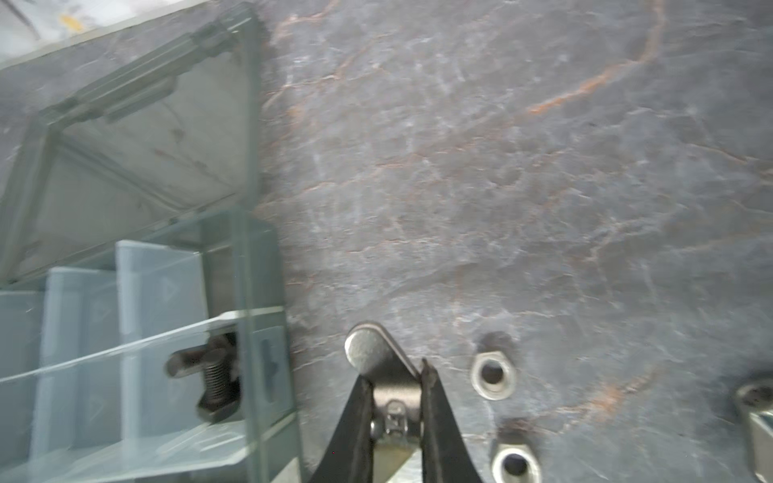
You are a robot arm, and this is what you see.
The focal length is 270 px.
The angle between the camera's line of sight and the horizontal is 71°.
